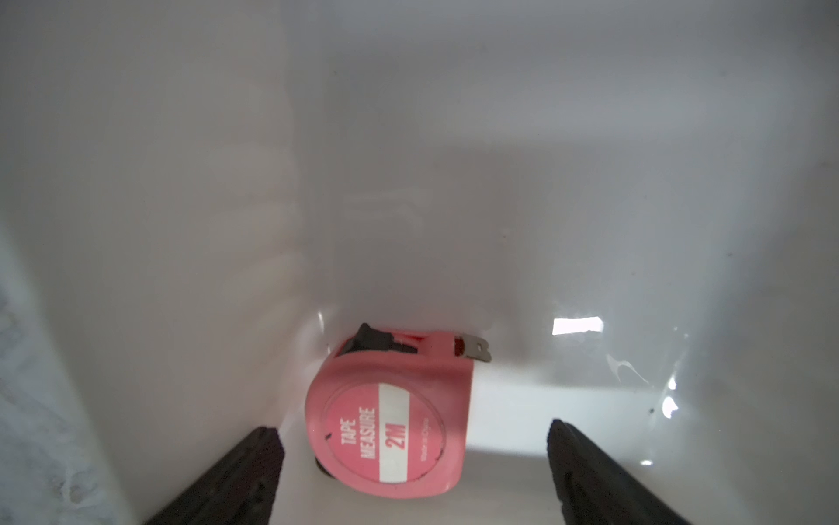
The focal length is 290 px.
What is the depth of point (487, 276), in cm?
10.0
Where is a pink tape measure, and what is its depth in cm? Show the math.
Pixel: (391, 387)
Edges: (310, 385), (466, 427)
Size in the image = √((466 − 310)² + (427 − 385)²) = 162 px
Actual size ≈ 5.3 cm
Depth = focal length × actual size ÷ size in the image = 290 × 5.3 ÷ 162 = 9.5 cm
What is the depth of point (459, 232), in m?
0.096
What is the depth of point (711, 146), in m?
0.079
